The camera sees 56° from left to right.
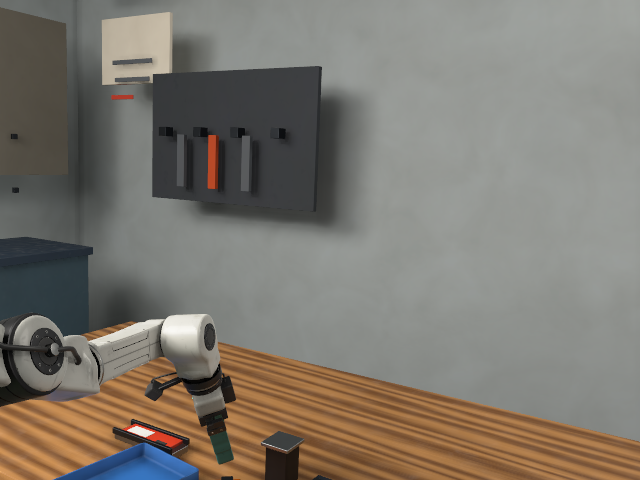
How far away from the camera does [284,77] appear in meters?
3.012

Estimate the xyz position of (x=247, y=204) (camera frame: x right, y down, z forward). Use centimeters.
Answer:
(-38.2, -18.7, 320.0)

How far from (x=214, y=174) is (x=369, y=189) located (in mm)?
826

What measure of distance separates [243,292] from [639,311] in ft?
7.144

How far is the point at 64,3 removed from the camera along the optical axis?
4.210 meters

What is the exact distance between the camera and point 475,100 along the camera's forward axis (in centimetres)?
293.8

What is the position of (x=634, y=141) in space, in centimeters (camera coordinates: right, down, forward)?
(135.1, -42.3, 261.0)

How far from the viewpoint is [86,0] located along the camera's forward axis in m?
4.240

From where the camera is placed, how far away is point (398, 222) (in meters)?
3.201

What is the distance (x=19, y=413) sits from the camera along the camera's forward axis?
151.0 cm

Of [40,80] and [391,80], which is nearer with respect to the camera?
[391,80]

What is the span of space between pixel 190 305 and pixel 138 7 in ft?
6.529

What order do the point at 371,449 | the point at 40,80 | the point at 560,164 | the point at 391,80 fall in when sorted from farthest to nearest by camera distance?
the point at 40,80, the point at 391,80, the point at 560,164, the point at 371,449

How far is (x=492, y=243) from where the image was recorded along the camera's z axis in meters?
2.960

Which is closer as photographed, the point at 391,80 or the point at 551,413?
the point at 551,413

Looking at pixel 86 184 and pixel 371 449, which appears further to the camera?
pixel 86 184

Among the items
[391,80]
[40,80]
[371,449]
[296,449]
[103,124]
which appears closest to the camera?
[296,449]

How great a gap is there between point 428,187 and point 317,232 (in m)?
0.709

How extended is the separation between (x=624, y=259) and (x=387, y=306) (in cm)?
118.0

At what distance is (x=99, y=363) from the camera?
0.813m

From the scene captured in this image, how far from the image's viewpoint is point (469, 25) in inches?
114.94

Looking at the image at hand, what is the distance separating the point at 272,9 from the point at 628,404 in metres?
2.741

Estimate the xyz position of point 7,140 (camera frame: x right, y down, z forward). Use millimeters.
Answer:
(-1741, -554, 3386)
